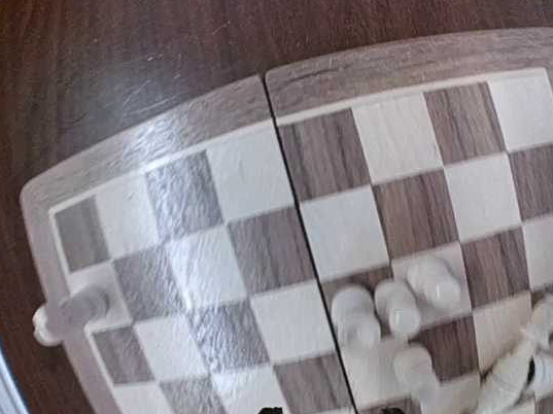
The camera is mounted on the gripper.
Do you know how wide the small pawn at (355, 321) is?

I'd estimate 1.6 cm.

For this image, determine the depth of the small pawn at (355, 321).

I'd estimate 13.2 cm.

